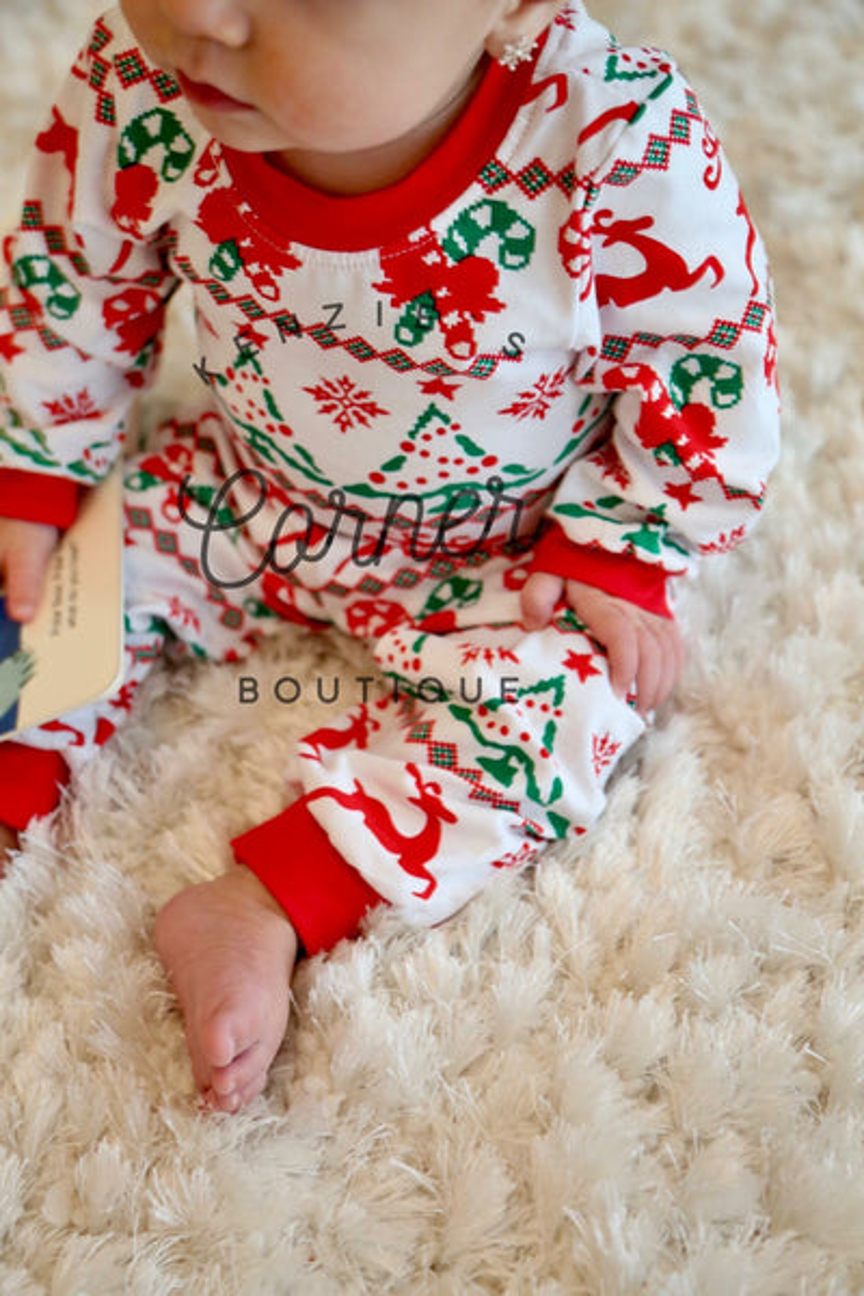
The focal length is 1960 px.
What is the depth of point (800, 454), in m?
0.897
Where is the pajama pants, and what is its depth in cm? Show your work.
Pixel: (415, 735)
Edges: (126, 515), (592, 817)
Apparent span = √((592 − 126)² + (817 − 515)²) = 555 px
Physical span ≈ 21.8 cm
Depth = focal length × physical span / apparent span = 1960 × 21.8 / 555 = 77.0 cm
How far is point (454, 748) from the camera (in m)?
0.754
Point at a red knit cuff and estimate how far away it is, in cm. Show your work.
Pixel: (307, 878)
Edges: (264, 824), (353, 934)
Apparent span = √((353 − 264)² + (934 − 824)²) = 141 px
Physical span ≈ 5.3 cm
Depth = focal length × physical span / apparent span = 1960 × 5.3 / 141 = 73.7 cm
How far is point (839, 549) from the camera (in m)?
0.854
